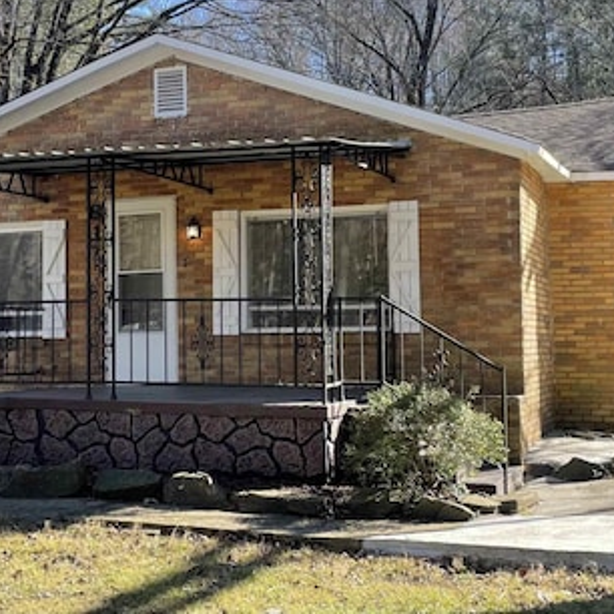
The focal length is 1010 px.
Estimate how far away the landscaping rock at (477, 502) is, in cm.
784.4
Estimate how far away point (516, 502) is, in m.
8.020
